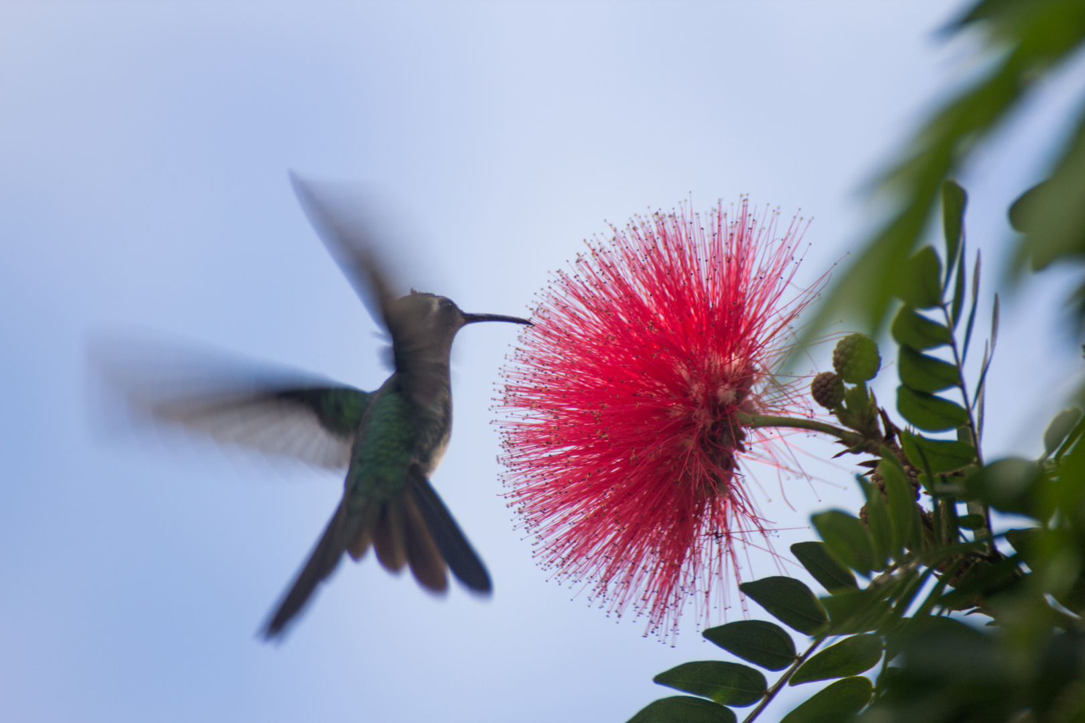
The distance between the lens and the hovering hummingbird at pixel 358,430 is 9 in.
